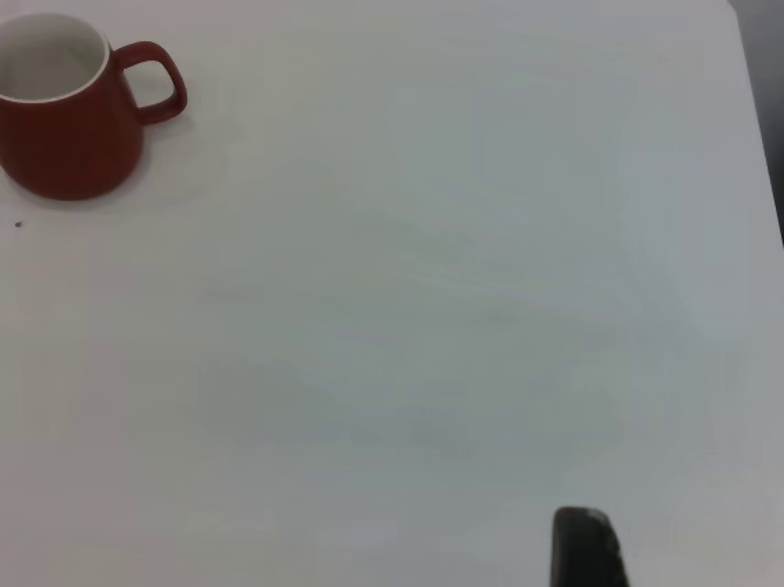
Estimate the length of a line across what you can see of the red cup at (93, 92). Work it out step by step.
Physical size: about 10.4 cm
Opposite edges: (93, 28), (93, 197)
Apparent size = 197 - 28 = 169 px
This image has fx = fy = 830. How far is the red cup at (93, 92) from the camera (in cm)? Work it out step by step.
Depth = focal length * physical size / apparent size = 830 * 10.4 / 169 = 51.1 cm
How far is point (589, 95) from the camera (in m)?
0.639
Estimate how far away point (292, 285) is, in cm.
53.7
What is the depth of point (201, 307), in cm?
52.4
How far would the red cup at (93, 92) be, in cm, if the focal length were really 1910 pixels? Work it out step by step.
Depth = focal length * physical size / apparent size = 1910 * 10.4 / 169 = 117.5 cm
